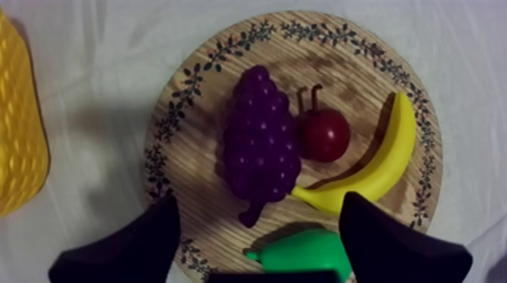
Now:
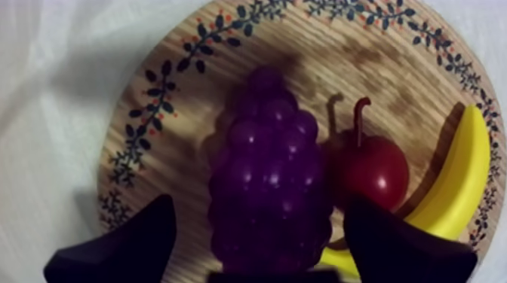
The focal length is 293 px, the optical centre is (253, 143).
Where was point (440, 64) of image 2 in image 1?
[375, 66]
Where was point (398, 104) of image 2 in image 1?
[346, 93]
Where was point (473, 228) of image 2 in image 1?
[418, 187]
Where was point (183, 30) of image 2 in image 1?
[208, 45]
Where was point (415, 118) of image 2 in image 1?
[359, 103]
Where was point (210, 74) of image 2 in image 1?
[224, 72]
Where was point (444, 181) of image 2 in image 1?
[382, 143]
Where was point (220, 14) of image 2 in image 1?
[230, 37]
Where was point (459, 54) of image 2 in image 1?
[390, 59]
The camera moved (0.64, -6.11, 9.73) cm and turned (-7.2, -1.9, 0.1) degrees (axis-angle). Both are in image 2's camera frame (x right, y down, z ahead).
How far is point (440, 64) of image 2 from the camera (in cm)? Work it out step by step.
Match in image 1: (375, 66)
Lens distortion: too large to triangulate
Estimated depth ≈ 17.4 cm
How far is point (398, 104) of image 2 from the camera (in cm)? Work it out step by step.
Match in image 1: (346, 93)
Lens distortion: too large to triangulate
Estimated depth ≈ 18.2 cm
